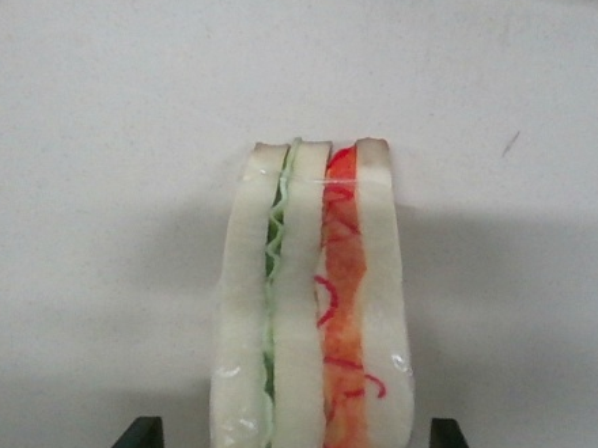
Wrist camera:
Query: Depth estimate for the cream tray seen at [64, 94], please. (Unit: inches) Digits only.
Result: 7.0
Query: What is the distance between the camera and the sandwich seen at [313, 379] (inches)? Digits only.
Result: 4.8
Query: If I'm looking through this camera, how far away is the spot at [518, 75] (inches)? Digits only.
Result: 6.9
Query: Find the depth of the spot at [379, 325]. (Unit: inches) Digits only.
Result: 5.0
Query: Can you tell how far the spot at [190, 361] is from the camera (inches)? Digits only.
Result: 7.6
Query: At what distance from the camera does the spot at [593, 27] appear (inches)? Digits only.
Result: 6.9
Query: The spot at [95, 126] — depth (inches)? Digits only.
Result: 7.1
